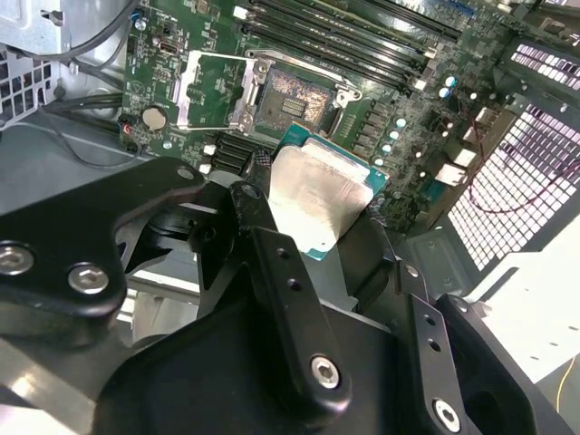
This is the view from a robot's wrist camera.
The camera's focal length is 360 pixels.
farther item, the cpu cover located at (209, 91) vs the spot at (520, 149):
cpu cover located at (209, 91)
farther item, the spot at (17, 190) vs the spot at (341, 164):
spot at (17, 190)
farther item, the spot at (554, 214) vs the spot at (235, 129):
spot at (235, 129)
the spot at (437, 159) distance from viewpoint (cm):
32.5
